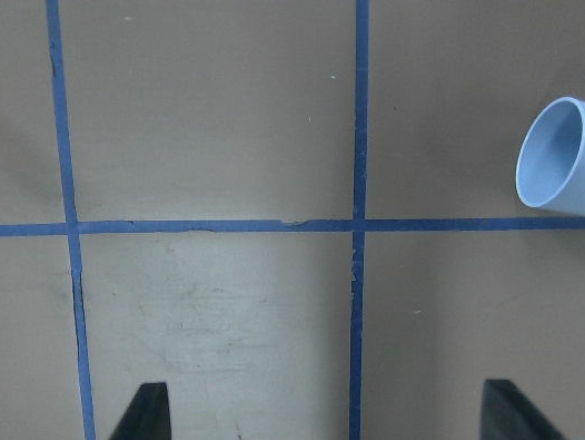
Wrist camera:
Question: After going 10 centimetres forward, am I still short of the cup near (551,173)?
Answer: Yes.

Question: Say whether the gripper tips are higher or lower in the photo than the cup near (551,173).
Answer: Lower.

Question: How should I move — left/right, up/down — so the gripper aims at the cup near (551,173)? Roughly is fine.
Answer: 18 centimetres right, 6 centimetres up.

